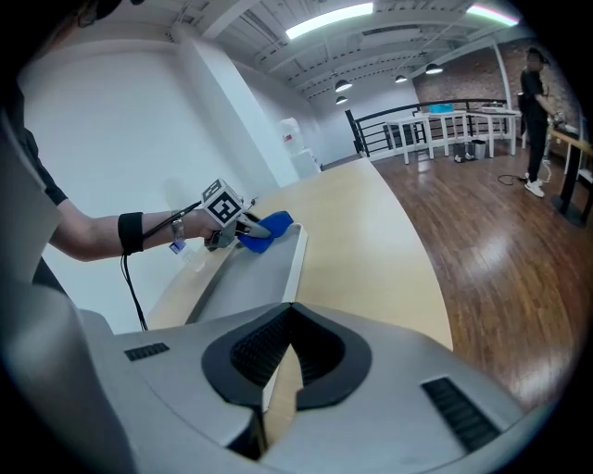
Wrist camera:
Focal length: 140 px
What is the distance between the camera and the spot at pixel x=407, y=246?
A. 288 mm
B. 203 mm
B.
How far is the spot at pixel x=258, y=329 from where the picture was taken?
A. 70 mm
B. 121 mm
A.
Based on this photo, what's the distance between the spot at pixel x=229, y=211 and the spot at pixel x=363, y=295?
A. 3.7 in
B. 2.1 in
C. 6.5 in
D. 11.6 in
D.
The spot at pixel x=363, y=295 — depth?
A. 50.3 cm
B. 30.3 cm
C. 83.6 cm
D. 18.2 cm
D.
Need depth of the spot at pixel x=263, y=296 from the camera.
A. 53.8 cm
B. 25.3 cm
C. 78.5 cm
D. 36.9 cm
B.
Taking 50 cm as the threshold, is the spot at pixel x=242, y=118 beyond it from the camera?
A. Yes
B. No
A.
